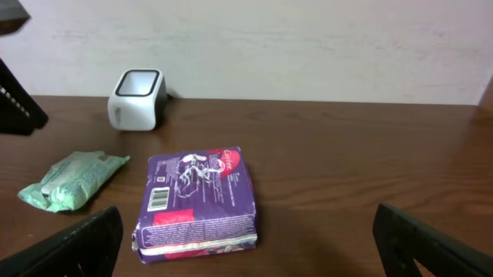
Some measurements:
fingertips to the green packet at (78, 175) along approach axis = 19.2 centimeters.
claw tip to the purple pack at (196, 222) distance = 13.9 centimeters.
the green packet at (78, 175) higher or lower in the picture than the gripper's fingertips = Higher.
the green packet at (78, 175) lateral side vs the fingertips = Left.
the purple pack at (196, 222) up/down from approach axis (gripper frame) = 8.9 centimeters down.
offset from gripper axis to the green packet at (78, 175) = 21.1 centimeters left; 10.3 centimeters down.
